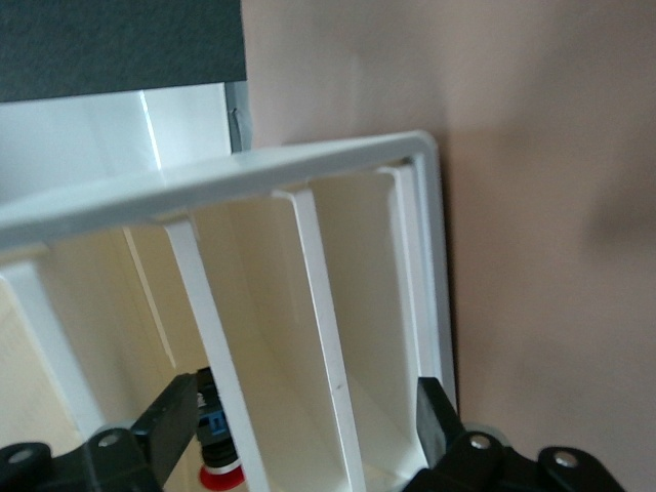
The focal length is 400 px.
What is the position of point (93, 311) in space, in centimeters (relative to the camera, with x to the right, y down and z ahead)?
(-16.1, 4.1, 26.8)

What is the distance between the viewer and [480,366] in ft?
0.879

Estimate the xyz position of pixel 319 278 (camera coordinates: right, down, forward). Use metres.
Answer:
(-0.007, 0.016, 0.235)

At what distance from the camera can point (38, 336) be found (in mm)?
206

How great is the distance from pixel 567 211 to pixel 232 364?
0.626ft

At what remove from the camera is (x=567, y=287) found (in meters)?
0.191

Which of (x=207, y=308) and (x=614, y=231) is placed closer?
(x=614, y=231)

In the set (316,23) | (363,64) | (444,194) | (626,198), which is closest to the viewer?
(626,198)

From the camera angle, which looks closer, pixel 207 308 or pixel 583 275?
pixel 583 275

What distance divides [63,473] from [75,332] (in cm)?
14.8

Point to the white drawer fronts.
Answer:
[317, 338]

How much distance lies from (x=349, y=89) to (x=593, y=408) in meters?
0.284

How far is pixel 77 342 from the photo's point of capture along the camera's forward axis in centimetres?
22.4

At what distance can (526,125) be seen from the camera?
0.191 m

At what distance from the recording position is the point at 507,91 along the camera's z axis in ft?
0.640

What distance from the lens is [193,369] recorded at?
535 mm

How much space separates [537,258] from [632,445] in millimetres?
93

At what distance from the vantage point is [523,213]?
0.674 ft
